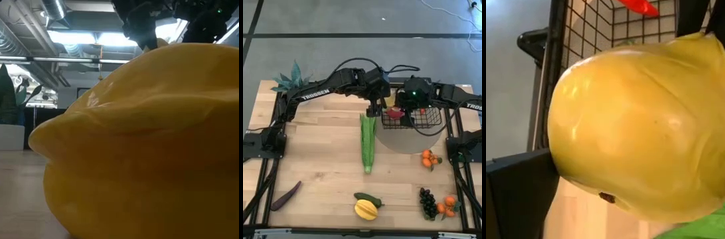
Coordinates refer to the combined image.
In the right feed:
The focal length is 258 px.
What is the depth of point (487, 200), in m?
0.06
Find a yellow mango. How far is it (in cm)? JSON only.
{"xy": [645, 128], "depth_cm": 8.2}
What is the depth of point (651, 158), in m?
0.08
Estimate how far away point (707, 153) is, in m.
0.09
